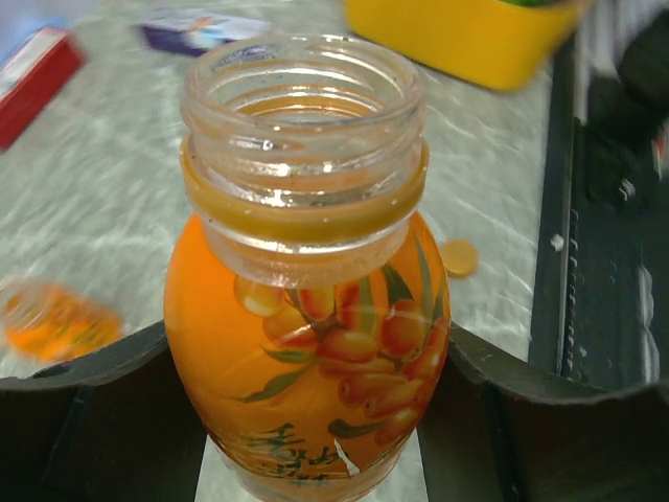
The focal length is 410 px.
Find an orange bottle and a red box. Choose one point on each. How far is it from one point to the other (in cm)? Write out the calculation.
Orange bottle: at (307, 314), depth ≈ 6.3 cm
Red box: at (33, 75), depth ≈ 52.5 cm
Gap in the image plane ≈ 45.3 cm
Depth gap = 52.5 − 6.3 = 46.2 cm
Straight-line distance = √(gap in the image plane² + depth gap²) = √(45.3² + 46.2²) = 64.7 cm
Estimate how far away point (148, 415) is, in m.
0.084
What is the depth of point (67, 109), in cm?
54.6
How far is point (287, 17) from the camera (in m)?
0.615
